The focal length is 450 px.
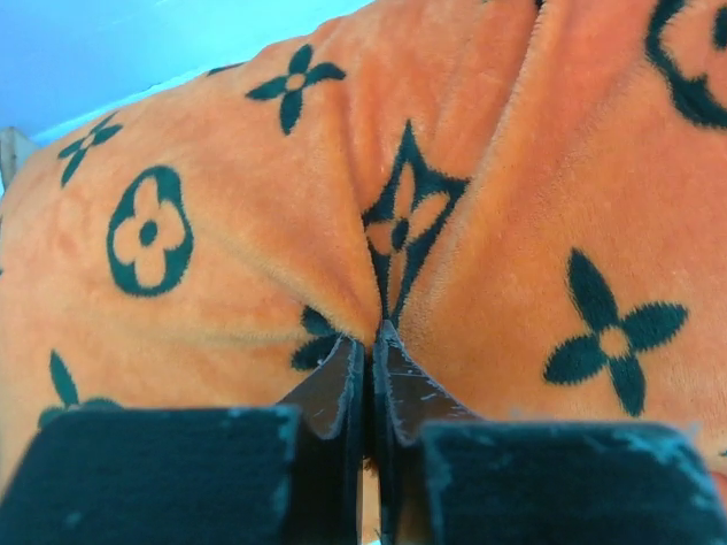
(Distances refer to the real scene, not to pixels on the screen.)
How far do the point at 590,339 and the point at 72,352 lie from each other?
21.5 centimetres

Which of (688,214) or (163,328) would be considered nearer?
(688,214)

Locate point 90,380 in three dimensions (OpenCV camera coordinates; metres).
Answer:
(-0.122, 0.048, 0.199)

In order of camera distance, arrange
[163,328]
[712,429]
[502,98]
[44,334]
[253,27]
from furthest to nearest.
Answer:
[253,27]
[44,334]
[163,328]
[502,98]
[712,429]

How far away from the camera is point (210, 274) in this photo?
17.7 centimetres

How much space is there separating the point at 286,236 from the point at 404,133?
58 millimetres

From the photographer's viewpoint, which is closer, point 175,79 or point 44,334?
point 44,334

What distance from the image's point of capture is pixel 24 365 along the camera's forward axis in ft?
0.713

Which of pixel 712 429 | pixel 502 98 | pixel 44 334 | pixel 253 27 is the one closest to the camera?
pixel 712 429

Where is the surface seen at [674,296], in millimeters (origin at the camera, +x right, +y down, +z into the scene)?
(89, 7, 126)

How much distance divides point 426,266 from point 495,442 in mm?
116

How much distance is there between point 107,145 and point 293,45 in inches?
4.35

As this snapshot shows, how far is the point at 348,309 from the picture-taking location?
0.475 feet

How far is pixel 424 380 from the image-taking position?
0.093 meters

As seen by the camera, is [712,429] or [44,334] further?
[44,334]

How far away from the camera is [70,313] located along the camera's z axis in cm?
20.8

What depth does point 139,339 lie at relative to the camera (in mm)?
189

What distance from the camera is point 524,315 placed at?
5.39 inches

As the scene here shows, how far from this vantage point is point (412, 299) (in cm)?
14.5

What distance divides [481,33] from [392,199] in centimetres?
7.1

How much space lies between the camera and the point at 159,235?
7.65 inches

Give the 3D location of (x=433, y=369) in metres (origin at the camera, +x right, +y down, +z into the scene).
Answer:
(0.022, 0.030, 0.139)

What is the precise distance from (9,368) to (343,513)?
0.764 feet
